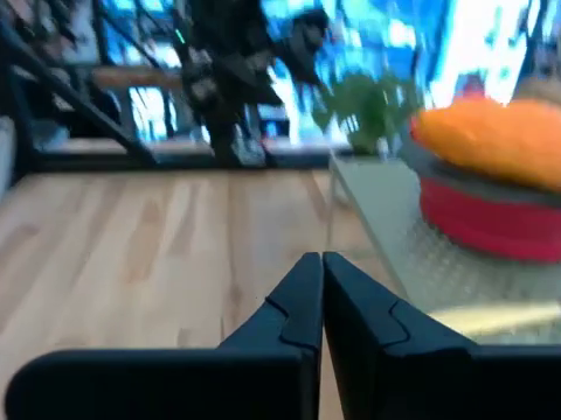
What's the z-distance of the bowl seen at x=528, y=222 from the camera? Report lengths in centimetres. Tell me briefly.
I'd say 24.9 cm.
please estimate depth for the spot at pixel x=552, y=294
Report lengths in centimetres. Tell me briefly.
It's about 26.5 cm away.
What's the camera depth reading for the spot at pixel x=393, y=393? Report lengths in centimetres. Tell me briefly.
Depth: 5.4 cm.
